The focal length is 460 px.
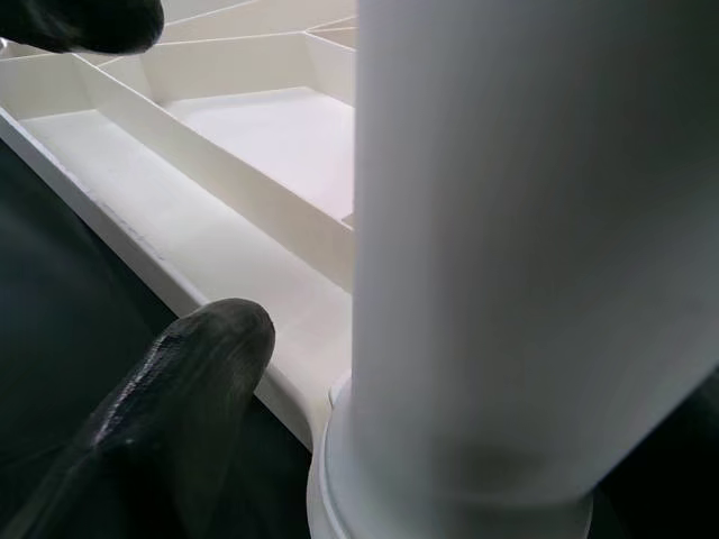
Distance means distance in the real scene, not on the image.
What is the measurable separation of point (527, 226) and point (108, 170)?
20.3 centimetres

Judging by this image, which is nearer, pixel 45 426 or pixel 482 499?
pixel 482 499

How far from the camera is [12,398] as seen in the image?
0.12 m

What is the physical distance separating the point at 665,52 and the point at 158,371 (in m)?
0.07

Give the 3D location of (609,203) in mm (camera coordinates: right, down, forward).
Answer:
(26, -6, 48)

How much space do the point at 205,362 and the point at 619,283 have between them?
0.06 m

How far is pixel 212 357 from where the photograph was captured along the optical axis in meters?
0.07

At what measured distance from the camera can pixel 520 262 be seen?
2.09 inches

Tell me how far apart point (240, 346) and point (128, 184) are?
0.15 m

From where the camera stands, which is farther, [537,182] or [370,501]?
[370,501]

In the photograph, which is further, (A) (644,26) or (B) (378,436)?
(B) (378,436)

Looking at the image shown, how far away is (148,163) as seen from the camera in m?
0.21

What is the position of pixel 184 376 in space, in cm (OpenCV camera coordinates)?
(-2.5, 1.6, 6.4)

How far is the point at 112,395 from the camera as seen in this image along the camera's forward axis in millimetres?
63

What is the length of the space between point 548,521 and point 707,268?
4.1cm

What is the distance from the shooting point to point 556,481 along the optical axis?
0.204 feet

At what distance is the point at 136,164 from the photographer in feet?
0.69

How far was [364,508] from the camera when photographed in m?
0.07

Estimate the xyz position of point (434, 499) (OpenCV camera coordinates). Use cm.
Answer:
(1.0, 3.3, 6.3)

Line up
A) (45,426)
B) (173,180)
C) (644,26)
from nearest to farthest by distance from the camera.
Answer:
(644,26)
(45,426)
(173,180)

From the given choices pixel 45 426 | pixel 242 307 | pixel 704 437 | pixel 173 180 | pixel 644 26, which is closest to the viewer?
pixel 644 26

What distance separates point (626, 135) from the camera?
0.142ft
